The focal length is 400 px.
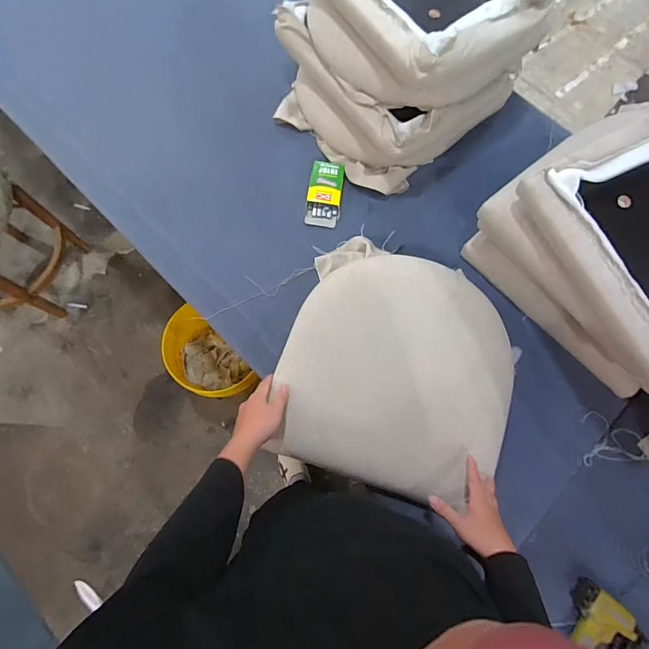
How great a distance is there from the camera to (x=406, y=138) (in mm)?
816

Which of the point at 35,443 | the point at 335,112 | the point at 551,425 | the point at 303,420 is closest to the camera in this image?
the point at 303,420

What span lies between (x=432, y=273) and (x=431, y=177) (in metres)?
0.34

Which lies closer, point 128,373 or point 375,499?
point 375,499

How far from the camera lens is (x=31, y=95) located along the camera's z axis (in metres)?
1.02

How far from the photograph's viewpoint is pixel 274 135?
1.01 meters

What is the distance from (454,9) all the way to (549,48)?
1.93 meters

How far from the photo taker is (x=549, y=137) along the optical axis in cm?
100.7

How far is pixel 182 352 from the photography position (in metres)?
1.39

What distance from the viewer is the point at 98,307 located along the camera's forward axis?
5.409ft

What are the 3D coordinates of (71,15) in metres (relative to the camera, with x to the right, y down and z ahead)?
(-0.709, -0.867, 1.110)

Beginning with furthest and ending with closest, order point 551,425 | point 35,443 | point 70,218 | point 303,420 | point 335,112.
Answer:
point 70,218, point 35,443, point 335,112, point 551,425, point 303,420

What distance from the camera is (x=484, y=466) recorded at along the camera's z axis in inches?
27.72

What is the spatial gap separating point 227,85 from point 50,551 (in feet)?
5.45

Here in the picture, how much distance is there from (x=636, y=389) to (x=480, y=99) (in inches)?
27.83

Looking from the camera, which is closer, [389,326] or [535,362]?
[389,326]

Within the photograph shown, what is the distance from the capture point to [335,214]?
3.066 ft

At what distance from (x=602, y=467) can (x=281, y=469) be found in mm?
1009

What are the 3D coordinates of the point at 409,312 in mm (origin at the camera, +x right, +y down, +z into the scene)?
(164, -22, 764)

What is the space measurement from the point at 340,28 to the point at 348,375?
2.305 ft

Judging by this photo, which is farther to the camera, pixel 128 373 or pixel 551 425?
pixel 128 373

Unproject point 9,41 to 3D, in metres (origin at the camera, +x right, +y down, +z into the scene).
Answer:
(-0.850, -0.765, 1.070)

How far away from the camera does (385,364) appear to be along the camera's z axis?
73.9 cm
